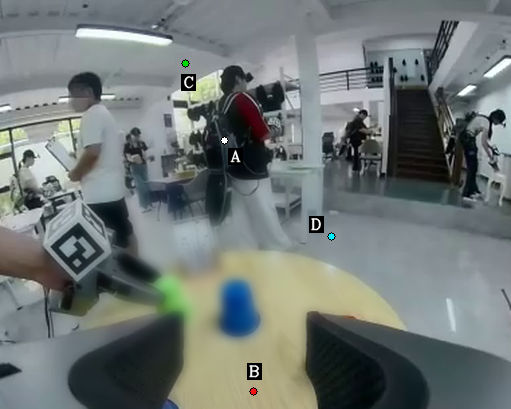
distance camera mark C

11.0 feet

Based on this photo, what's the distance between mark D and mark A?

5.0 feet

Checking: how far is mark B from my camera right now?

0.7 feet

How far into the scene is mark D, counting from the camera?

7.0 feet

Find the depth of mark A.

4.5 feet

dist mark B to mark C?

14.8 feet

